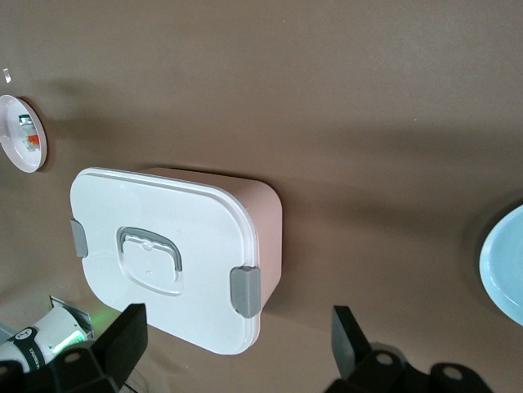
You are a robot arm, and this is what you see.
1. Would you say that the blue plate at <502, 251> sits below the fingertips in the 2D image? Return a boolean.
false
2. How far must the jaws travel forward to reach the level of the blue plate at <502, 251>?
approx. 20.2 cm
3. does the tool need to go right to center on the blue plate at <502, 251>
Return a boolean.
true
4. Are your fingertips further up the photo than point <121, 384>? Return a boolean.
true
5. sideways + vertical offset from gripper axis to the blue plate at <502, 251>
right: 29.5 cm, down: 2.8 cm
